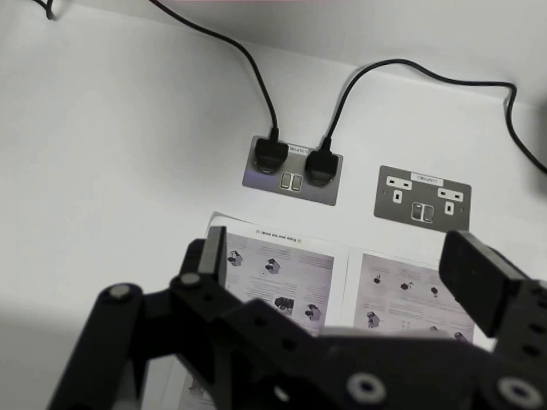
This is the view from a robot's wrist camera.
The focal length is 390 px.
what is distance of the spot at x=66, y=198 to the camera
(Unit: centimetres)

55.5 cm

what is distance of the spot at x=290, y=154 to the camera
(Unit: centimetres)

62.9 cm

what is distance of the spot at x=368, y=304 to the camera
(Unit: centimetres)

57.5 cm

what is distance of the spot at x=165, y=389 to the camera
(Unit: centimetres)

50.3 cm

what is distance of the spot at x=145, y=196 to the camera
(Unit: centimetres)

57.4 cm

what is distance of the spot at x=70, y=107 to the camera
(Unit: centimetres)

59.9 cm

